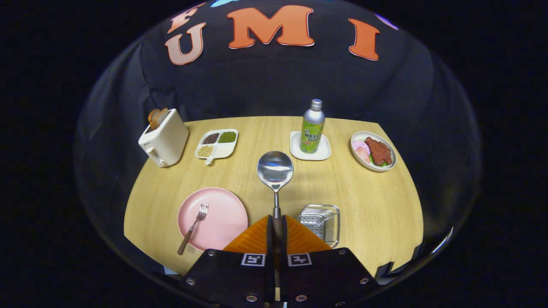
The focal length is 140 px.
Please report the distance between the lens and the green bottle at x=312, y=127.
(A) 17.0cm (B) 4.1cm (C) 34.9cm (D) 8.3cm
C
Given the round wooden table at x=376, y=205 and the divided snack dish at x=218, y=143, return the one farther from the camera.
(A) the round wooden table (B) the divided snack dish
B
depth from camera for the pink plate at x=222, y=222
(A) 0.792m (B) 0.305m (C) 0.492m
B
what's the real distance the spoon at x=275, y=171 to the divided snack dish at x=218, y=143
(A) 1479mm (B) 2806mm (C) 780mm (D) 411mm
D
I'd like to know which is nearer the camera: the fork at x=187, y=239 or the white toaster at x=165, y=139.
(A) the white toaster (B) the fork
B
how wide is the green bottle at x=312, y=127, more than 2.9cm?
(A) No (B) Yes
B
